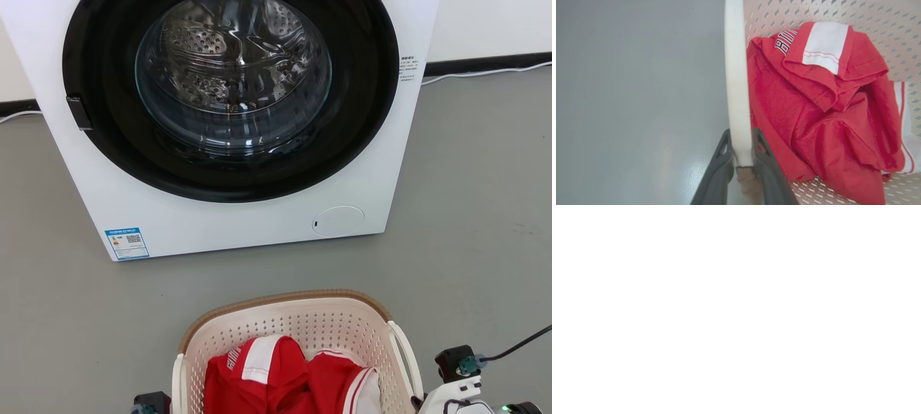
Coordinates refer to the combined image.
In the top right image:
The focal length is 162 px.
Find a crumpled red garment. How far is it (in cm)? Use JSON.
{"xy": [822, 106], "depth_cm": 16.7}
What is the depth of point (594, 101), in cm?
20.1
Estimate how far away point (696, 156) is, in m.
0.206
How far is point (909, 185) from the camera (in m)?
0.162
